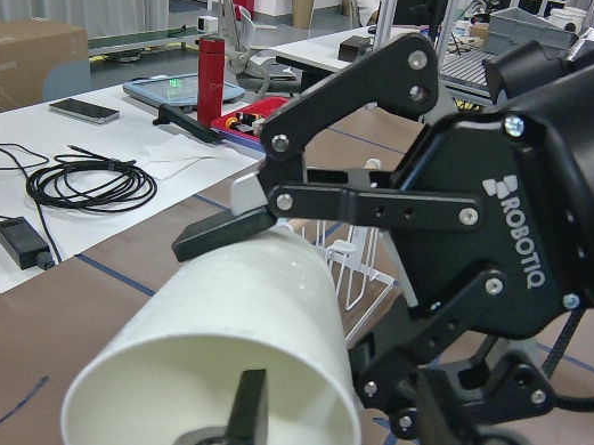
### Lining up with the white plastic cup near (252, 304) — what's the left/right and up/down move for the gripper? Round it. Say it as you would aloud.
Left by three centimetres, then up by three centimetres.

